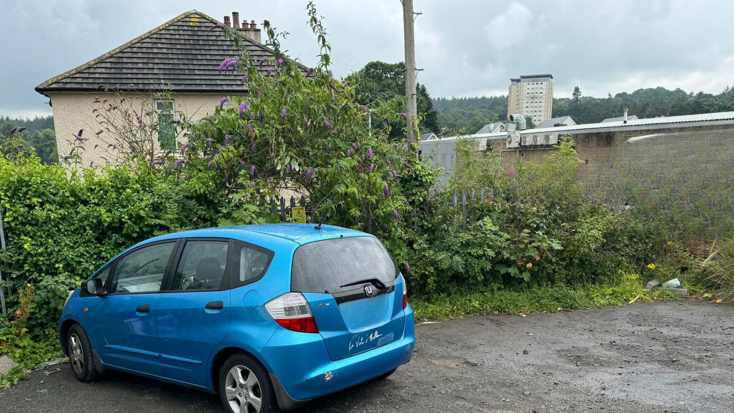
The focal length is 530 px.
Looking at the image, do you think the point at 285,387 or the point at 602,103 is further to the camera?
the point at 602,103

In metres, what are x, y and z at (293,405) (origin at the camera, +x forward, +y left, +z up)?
(3.73, 0.52, -1.41)

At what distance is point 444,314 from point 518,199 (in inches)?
94.6

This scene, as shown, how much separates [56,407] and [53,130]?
40.8 ft

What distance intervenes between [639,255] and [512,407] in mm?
5842

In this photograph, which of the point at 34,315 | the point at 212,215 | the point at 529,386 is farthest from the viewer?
the point at 212,215

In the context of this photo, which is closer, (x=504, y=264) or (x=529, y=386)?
(x=529, y=386)

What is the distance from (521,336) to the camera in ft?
20.9

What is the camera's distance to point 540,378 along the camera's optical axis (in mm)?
4960

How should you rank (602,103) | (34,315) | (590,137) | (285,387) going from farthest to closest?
(602,103)
(590,137)
(34,315)
(285,387)

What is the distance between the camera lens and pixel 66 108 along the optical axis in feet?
45.6

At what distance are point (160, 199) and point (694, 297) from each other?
7929 millimetres

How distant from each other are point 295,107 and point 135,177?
2.35 metres

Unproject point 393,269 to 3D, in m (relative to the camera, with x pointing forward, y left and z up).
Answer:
(4.58, -0.22, -0.54)

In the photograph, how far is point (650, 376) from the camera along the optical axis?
5.01m

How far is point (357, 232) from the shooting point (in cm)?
454

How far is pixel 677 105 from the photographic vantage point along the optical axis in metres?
46.8

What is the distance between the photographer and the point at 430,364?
5381 mm

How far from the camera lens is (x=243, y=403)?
3919mm

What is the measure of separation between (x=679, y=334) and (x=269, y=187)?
5425mm

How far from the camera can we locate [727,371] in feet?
16.8

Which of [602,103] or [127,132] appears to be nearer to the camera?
[127,132]

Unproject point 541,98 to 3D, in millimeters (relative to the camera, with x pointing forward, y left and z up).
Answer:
(68106, -22269, 13812)
